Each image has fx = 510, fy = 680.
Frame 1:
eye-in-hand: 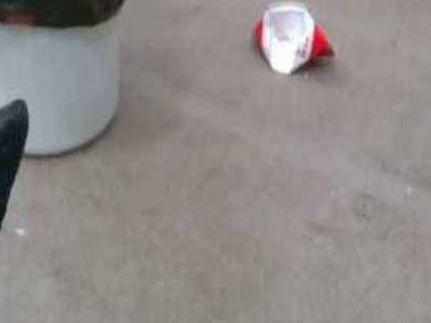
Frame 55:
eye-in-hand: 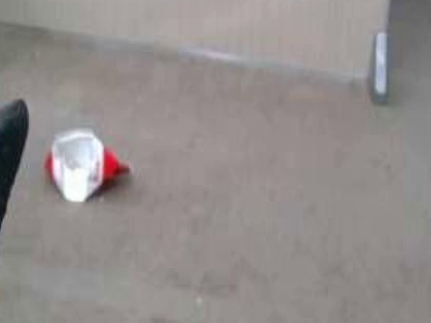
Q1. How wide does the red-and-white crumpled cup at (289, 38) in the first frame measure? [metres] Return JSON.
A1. {"estimate_m": 0.103}

